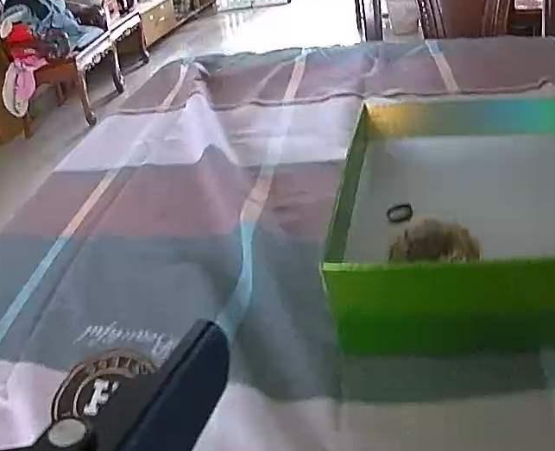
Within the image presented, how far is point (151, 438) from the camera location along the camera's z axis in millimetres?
90

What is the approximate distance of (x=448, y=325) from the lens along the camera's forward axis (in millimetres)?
277

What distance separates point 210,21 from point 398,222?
454.2 cm

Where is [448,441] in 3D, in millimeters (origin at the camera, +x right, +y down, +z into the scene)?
(82, 114, 249)

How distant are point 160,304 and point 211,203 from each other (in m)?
0.129

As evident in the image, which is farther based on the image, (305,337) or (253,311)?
(253,311)

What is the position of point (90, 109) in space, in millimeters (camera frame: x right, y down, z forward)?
(-1129, -631, 2938)

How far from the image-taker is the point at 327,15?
13.073 ft

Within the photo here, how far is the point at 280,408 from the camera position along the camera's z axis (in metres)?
0.290

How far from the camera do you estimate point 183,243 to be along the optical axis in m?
0.443

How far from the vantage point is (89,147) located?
654 millimetres

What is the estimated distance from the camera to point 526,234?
1.178 feet

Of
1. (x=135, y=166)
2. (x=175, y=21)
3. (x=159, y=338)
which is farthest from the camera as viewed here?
(x=175, y=21)

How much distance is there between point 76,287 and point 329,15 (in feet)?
13.049

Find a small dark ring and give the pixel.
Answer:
(400, 214)

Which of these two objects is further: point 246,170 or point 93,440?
point 246,170

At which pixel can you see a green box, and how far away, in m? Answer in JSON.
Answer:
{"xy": [550, 297], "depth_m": 0.250}

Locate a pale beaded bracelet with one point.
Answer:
(433, 244)

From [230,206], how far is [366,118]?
142 millimetres

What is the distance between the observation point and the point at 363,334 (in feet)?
0.970
